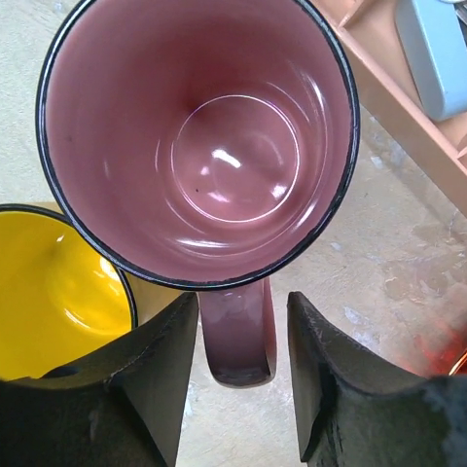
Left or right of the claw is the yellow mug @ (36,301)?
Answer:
left
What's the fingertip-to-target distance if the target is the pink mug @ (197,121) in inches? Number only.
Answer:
2.7
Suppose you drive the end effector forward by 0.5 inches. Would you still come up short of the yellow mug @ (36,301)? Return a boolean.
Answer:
True
